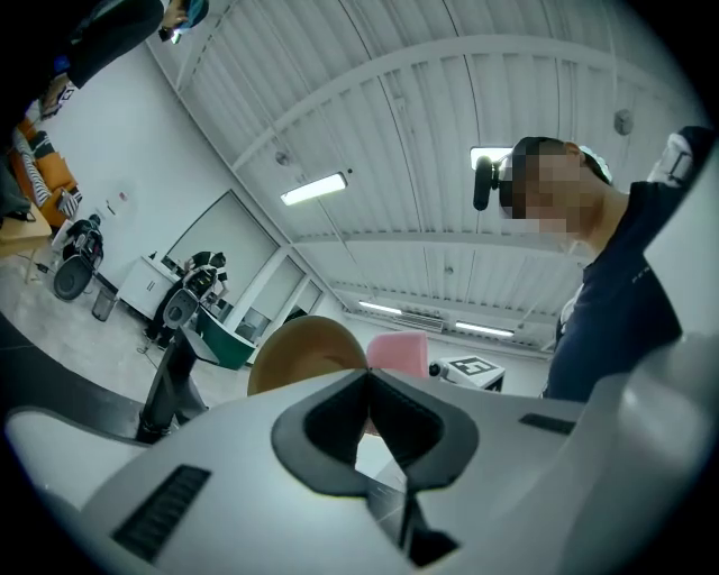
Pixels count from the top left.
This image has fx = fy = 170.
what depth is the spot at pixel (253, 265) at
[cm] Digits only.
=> 319.5
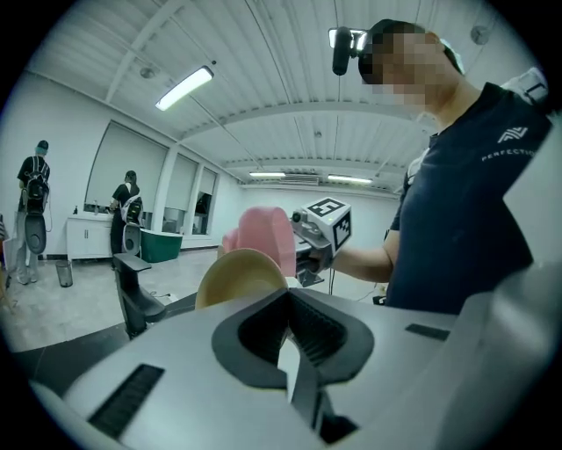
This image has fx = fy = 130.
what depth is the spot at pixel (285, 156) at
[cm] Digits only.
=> 329.8
